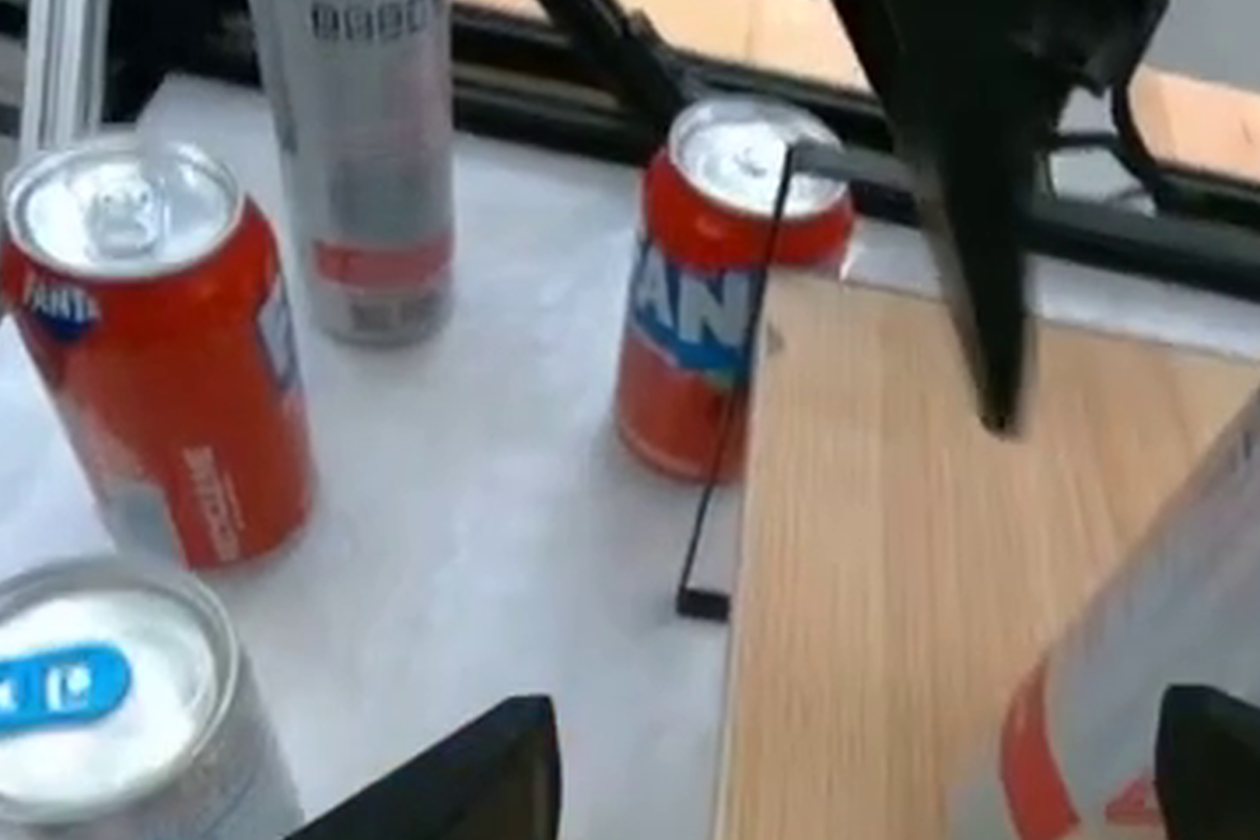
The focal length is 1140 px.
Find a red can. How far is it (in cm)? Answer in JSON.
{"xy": [141, 285], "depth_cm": 26.4}
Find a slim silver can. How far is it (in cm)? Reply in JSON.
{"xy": [96, 740], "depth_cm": 19.0}
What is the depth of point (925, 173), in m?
0.15
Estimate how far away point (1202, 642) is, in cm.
12.5
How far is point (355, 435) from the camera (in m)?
0.40
